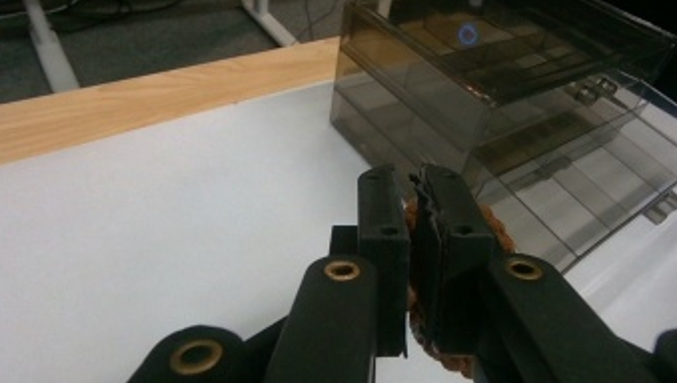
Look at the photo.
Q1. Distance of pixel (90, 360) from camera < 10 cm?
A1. Nope

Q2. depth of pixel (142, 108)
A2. Approx. 37.1 cm

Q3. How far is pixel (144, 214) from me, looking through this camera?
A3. Approx. 27.3 cm

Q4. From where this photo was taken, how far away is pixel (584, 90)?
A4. Approx. 27.3 cm

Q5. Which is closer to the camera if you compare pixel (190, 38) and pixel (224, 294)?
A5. Pixel (224, 294)

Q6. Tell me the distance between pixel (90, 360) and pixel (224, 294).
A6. Approx. 6.7 cm

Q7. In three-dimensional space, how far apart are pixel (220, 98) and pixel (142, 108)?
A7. Approx. 6.4 cm

